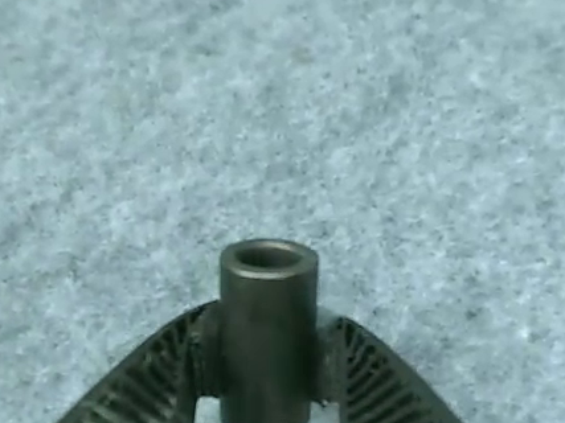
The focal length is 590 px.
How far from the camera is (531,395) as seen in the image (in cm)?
13.8

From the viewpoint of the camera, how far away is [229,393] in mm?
115

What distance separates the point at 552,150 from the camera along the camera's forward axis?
0.13 m

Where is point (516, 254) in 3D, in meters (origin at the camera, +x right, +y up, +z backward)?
(0.054, -0.010, -0.136)

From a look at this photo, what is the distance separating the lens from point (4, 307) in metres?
0.15

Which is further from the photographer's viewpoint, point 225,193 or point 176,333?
point 225,193

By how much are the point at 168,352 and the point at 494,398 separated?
0.08m

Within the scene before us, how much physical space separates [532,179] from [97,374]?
0.12m

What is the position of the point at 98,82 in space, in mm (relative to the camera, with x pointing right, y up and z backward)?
(-45, 32, -149)

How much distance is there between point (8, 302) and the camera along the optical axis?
155 mm

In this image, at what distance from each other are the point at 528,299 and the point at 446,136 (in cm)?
4.2

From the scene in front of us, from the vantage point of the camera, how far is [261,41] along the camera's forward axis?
14.2 centimetres

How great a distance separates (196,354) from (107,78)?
0.07m

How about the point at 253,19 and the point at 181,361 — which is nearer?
the point at 181,361

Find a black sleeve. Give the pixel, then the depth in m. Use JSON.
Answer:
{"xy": [269, 287], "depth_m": 0.103}

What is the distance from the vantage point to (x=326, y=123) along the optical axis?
141mm

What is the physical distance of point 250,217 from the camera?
14.5cm
